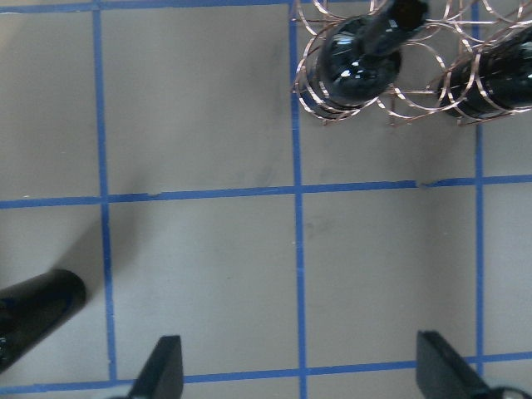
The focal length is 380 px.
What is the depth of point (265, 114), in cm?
48.7
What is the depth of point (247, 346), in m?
0.50
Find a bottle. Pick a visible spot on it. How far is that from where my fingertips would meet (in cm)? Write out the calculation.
Where the fingertips would meet: at (297, 341), depth ≈ 16.0 cm
Bottle: at (359, 58), depth ≈ 30.4 cm
Forward = object depth − fingertip depth = 30.4 − 16.0 = 14.4 cm
Right of the fingertips ≈ 5.9 cm
Down from the fingertips ≈ -17.0 cm
Total distance = √(forward² + right² + down²) = √(14.4² + 5.9² + (-17.0)²) = 23.0 cm
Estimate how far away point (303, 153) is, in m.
0.49
